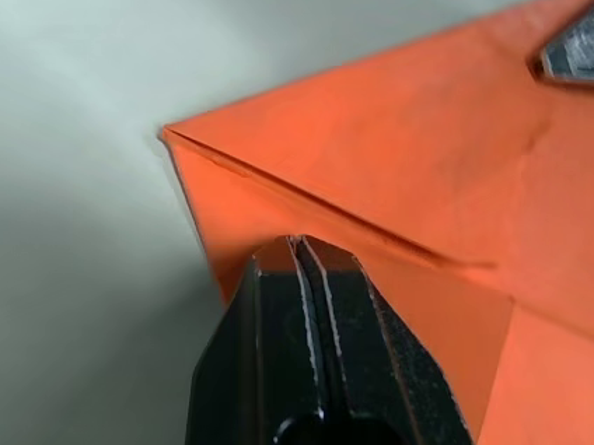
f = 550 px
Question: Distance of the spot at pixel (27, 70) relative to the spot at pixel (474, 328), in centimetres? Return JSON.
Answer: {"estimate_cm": 9.9}

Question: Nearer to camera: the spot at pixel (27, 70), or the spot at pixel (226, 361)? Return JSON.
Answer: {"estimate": "spot at pixel (226, 361)"}

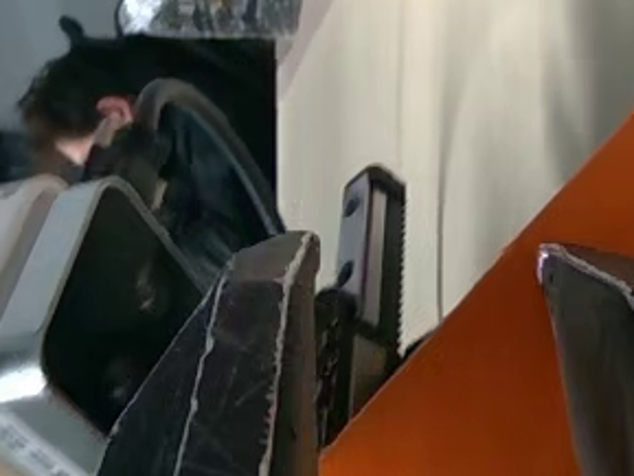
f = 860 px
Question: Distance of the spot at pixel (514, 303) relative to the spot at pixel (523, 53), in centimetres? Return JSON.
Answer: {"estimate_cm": 13.2}

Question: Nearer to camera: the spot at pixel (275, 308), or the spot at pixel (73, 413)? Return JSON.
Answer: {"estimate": "spot at pixel (275, 308)"}

